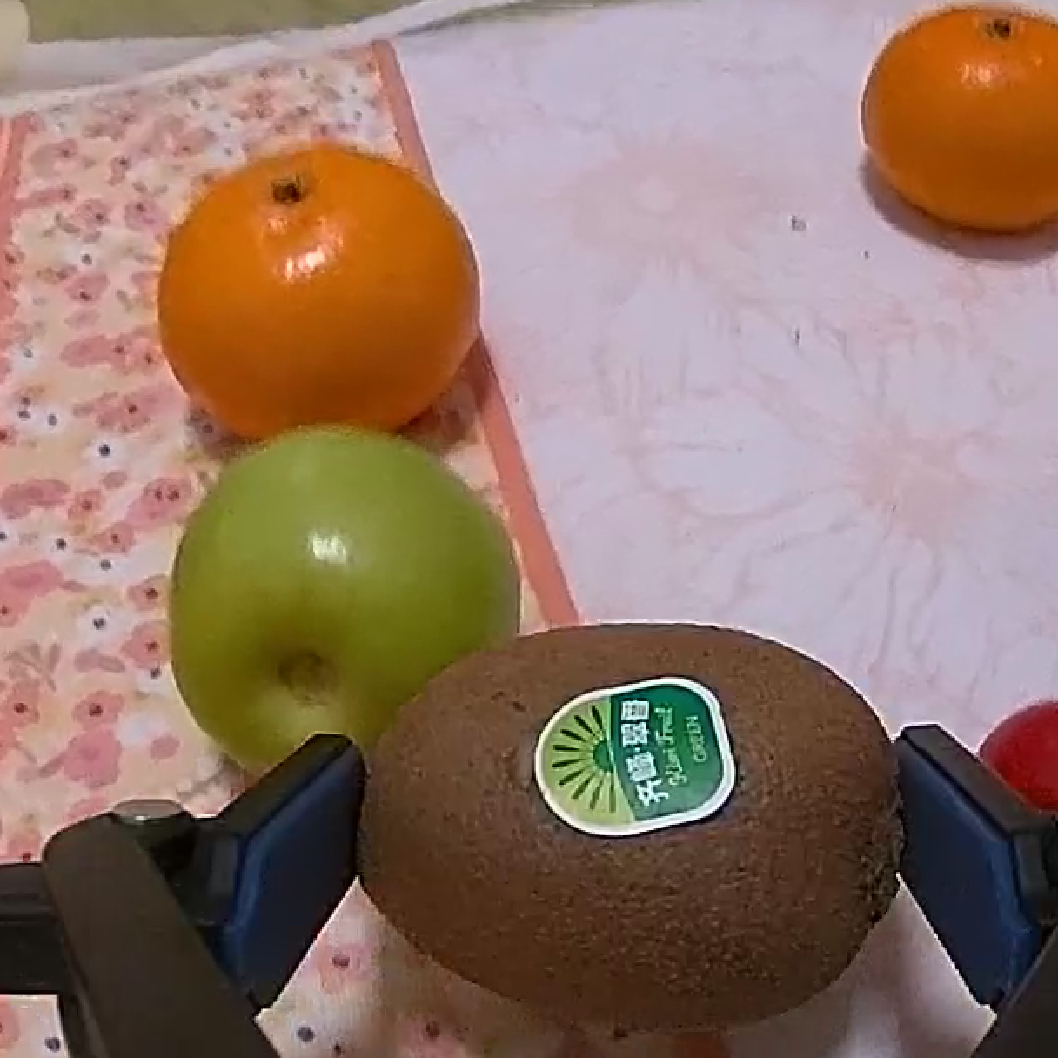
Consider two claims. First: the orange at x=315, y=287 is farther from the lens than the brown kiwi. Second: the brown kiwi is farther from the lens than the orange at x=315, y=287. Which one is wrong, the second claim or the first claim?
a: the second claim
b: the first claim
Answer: a: the second claim
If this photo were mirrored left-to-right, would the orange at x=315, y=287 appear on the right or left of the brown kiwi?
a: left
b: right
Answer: b: right
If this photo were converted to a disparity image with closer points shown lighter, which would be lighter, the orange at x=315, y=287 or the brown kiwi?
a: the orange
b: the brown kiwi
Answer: b: the brown kiwi
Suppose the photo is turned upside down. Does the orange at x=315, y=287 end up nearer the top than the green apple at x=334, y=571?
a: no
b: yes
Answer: a: no
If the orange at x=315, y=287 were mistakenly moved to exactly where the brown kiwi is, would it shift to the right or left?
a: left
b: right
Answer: b: right
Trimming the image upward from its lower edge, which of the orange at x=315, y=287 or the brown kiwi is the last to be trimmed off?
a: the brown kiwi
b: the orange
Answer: b: the orange
